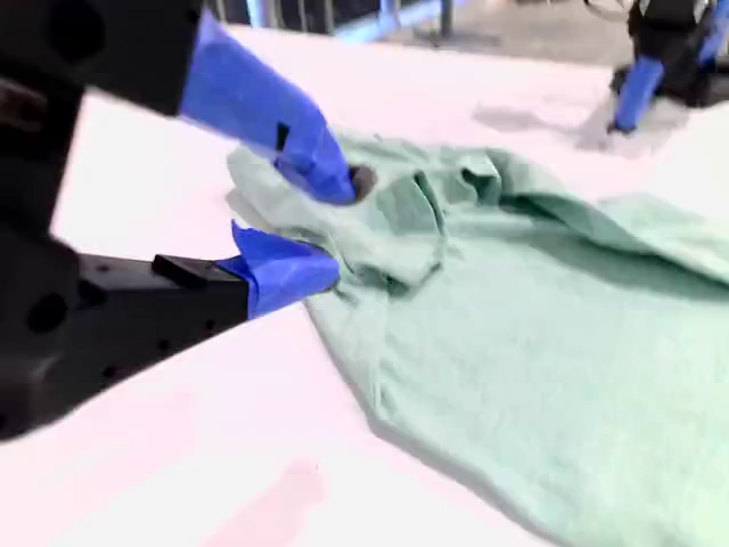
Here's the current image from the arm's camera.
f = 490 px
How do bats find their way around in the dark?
Many bats use echolocation, making high-pitched calls and listening for the echoes.
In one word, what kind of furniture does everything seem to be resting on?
Table
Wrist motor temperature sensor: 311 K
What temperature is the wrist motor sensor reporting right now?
311 K
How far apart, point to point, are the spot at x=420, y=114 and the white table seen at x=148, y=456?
28.8 centimeters.
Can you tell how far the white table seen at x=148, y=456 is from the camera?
16.6 centimeters.
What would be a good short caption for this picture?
Robot gripper handling green cloth
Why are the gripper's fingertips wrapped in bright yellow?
The wrapping on the fingertips is actually blue, not yellow.
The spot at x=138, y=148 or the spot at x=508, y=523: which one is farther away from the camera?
The spot at x=138, y=148.
